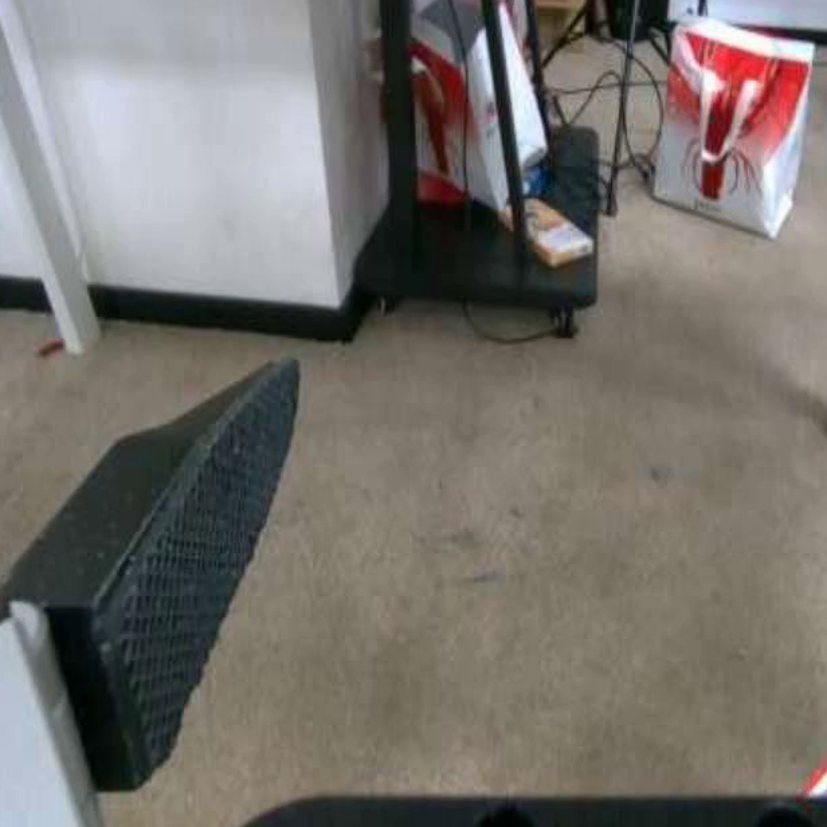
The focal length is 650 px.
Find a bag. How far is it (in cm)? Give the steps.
Pixel: (736, 82)
Edges: (665, 118), (802, 136)
Apparent size = sqrt((802 - 665)^2 + (136 - 118)^2) = 138 px
True size: about 28.8 cm
Depth = focal length * true size / apparent size = 650 * 28.8 / 138 = 135.7 cm
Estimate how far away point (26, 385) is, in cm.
98.8
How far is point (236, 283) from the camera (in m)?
1.070
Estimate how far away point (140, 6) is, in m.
0.898
